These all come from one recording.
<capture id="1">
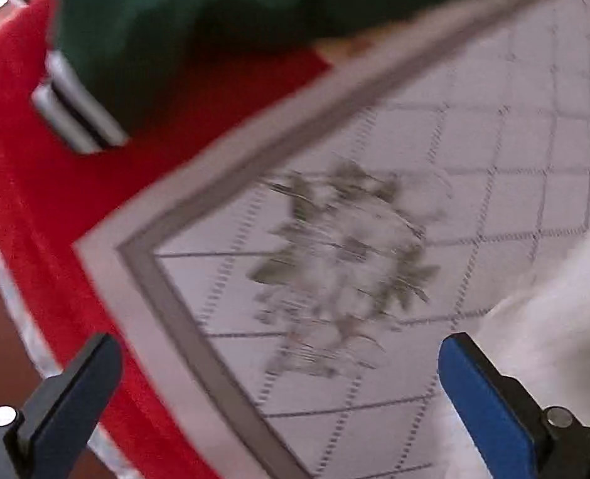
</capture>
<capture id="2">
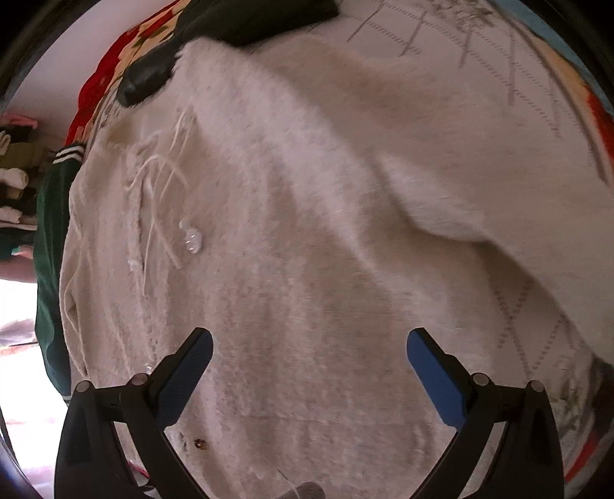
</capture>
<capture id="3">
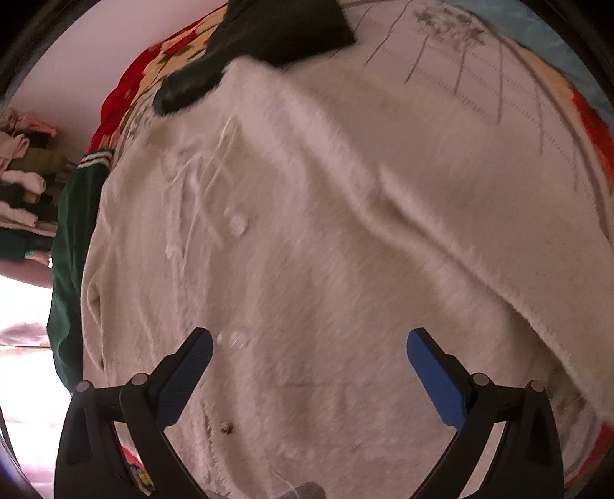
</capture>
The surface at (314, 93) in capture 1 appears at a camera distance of 29.2 centimeters.
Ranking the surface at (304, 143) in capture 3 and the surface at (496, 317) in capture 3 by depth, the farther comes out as the surface at (304, 143) in capture 3.
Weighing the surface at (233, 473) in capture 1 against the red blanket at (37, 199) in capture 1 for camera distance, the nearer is the surface at (233, 473) in capture 1.
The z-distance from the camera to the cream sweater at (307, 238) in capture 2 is 15.3 centimeters.
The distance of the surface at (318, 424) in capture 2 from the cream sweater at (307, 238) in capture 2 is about 12.8 centimeters.
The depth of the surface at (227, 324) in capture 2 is 15.9 centimeters.
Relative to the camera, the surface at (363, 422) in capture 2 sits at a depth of 12.5 centimeters.
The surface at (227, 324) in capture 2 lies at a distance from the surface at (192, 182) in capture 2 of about 12.6 centimeters.
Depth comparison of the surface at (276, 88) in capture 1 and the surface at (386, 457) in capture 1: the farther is the surface at (276, 88) in capture 1.
